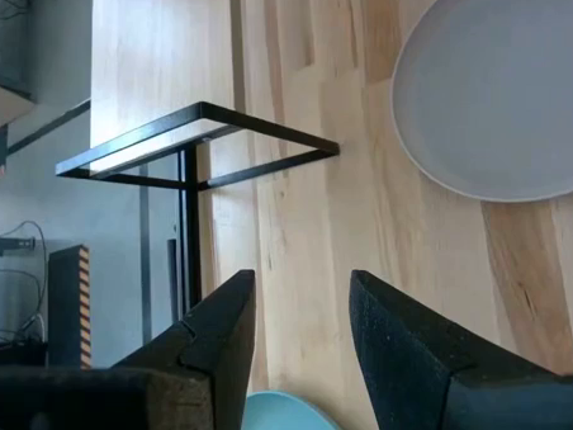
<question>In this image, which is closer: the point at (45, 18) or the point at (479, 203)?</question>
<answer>the point at (479, 203)</answer>
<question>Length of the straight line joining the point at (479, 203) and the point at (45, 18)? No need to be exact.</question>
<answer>368 centimetres</answer>
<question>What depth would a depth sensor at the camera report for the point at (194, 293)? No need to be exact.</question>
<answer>49 centimetres</answer>
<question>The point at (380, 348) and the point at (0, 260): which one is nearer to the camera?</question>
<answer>the point at (380, 348)</answer>
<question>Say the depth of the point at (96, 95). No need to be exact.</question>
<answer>40 centimetres</answer>
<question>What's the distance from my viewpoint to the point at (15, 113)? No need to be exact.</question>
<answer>316 centimetres</answer>
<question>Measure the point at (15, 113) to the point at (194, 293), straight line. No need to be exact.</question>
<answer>347 centimetres</answer>
